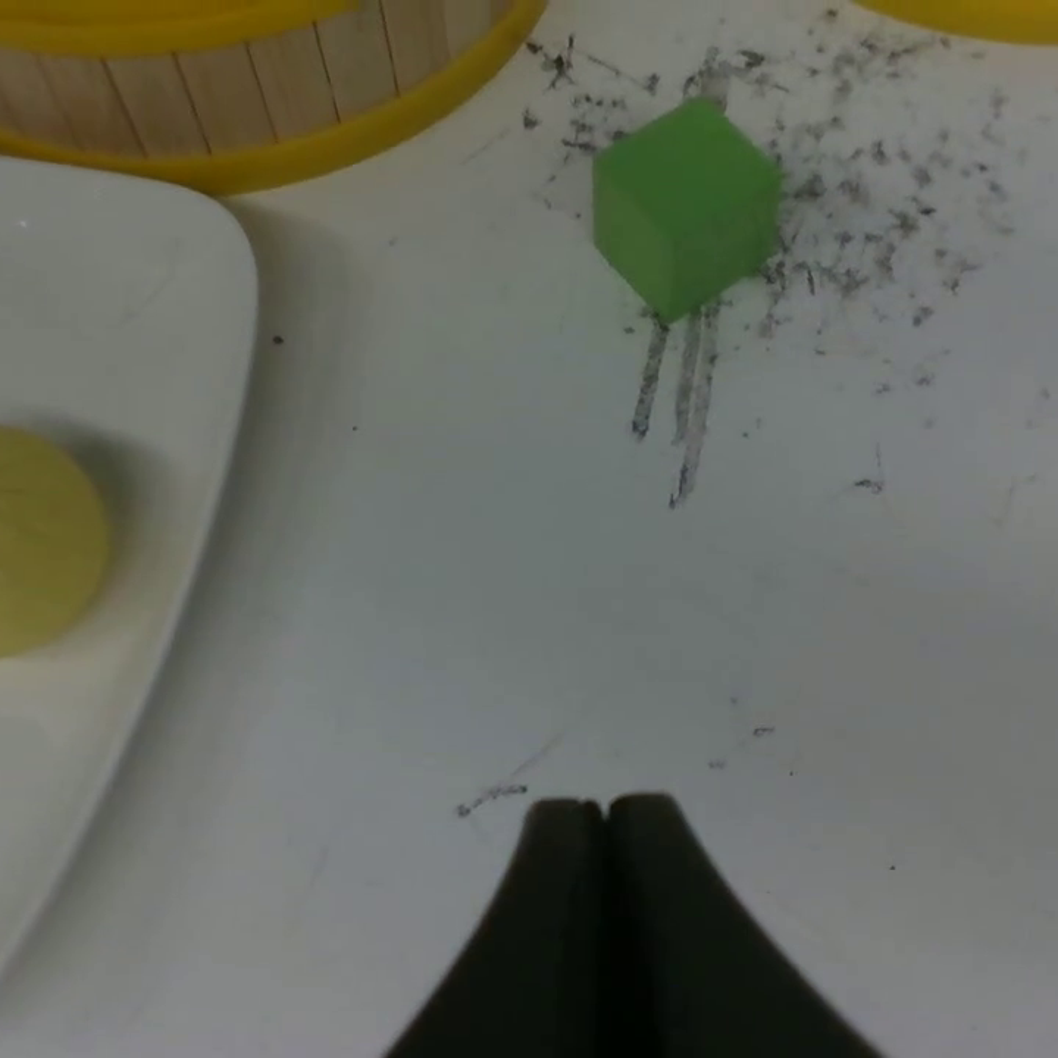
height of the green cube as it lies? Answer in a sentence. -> Its top is 1.4 inches up.
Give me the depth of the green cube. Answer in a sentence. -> Its depth is about 12.7 inches.
